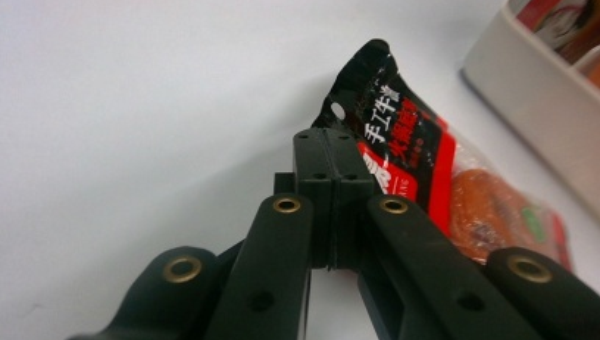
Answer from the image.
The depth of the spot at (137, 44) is 16 cm.
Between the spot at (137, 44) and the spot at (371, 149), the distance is 13 cm.
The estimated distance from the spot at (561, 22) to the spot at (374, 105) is 15 cm.
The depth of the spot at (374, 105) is 14 cm.
